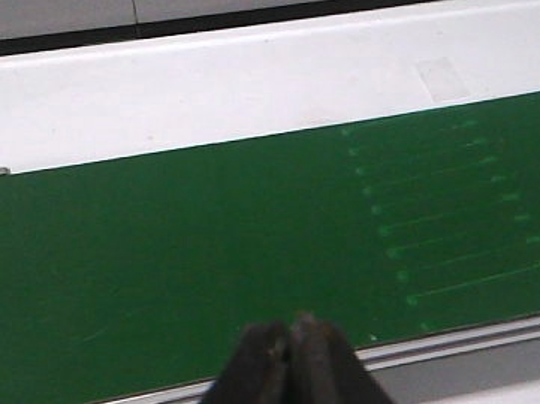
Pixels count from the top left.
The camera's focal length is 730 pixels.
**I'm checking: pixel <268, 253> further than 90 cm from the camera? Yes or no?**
no

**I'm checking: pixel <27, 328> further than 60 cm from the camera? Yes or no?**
no

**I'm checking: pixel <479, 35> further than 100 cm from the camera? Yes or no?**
no

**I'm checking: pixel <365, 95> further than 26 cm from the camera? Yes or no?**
yes

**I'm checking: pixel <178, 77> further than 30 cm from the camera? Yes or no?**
yes

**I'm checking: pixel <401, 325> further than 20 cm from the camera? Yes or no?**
yes

